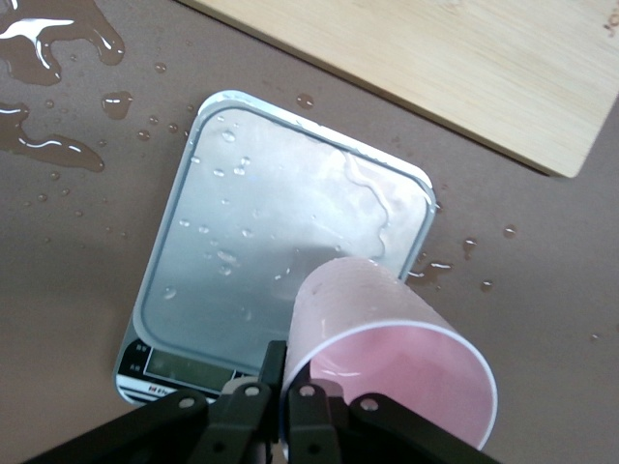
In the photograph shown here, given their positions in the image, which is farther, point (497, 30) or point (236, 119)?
point (497, 30)

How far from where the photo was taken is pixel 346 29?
211 mm

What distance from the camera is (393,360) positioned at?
188 millimetres

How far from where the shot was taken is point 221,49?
0.22 m

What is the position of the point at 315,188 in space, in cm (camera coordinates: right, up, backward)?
(0.2, 2.6, -20.3)

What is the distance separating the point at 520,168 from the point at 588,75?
6.7 centimetres

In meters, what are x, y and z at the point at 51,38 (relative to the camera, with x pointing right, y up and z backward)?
(-0.144, 0.109, -0.205)

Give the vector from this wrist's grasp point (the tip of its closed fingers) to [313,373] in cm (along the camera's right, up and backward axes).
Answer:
(1.1, -1.2, -3.8)

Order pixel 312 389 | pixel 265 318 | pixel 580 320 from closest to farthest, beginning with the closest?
pixel 312 389, pixel 265 318, pixel 580 320

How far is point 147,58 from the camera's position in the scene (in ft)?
0.70

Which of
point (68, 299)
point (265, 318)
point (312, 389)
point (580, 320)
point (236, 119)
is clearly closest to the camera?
point (312, 389)

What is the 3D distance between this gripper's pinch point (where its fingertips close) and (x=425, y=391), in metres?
0.06

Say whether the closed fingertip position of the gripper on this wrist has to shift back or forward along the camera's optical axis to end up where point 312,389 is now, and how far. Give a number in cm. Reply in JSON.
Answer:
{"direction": "back", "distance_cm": 4.3}

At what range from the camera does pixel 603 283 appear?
0.29 metres

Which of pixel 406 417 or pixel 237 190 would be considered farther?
pixel 237 190

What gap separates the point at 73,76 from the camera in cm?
21.1

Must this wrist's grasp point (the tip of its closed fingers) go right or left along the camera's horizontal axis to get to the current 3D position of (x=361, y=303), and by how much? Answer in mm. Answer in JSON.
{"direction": "right", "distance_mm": 28}

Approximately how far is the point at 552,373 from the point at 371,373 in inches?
7.92

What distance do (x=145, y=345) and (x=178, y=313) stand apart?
0.126ft

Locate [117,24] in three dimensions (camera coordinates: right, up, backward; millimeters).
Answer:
(-109, 118, -208)

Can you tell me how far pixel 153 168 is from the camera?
0.23m

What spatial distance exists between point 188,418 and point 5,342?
0.682ft

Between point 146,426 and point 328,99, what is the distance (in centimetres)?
19.6

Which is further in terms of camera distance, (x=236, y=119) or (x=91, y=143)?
(x=91, y=143)

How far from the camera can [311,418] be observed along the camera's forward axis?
10.4 cm

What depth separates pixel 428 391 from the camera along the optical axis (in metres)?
0.16

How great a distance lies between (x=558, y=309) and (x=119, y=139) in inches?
13.09
